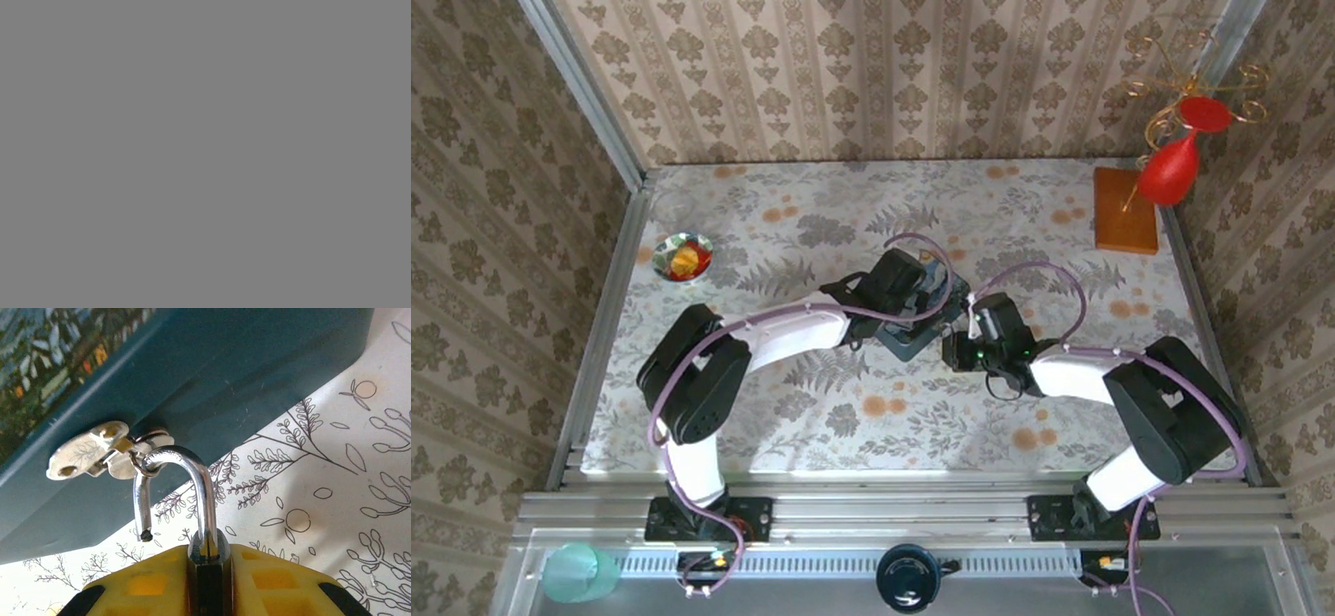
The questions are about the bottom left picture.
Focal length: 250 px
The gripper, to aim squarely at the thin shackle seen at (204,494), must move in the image up.
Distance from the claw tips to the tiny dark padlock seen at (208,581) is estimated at 0.025m.
